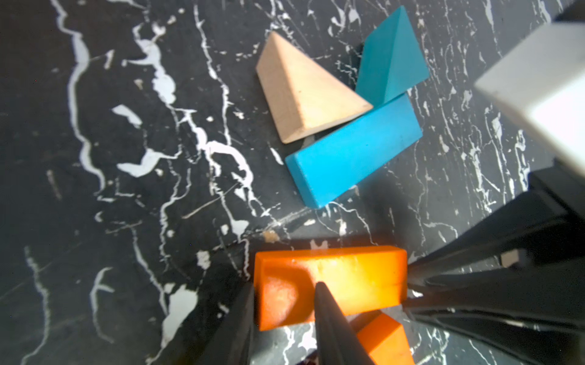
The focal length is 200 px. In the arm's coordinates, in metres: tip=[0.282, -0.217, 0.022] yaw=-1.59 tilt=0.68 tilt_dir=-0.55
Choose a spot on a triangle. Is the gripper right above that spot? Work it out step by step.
Triangle: pixel (303, 94)
Going straight down, the gripper lands at: (286, 293)
Error right in the picture ~ 0.000 m
Error up in the picture ~ 0.083 m
Picture right, in the arm's axes = (cos(yaw), sin(yaw)) = (cos(-1.59), sin(-1.59)) = (-0.019, -1.000)
Picture up, in the arm's axes = (-sin(yaw), cos(yaw)) = (1.000, -0.019)
Move = error right * picture right + error up * picture up = 0.000 * (-0.019, -1.000) + 0.083 * (1.000, -0.019) = (0.083, -0.002) m
Goal = tip + move = (0.282, -0.217) + (0.083, -0.002) = (0.365, -0.219) m
Distance to move = sqrt(0.083**2 + (-0.002)**2) = 0.083 m
Lined up (within 0.02 m)? 0.083 >= 0.02, so no
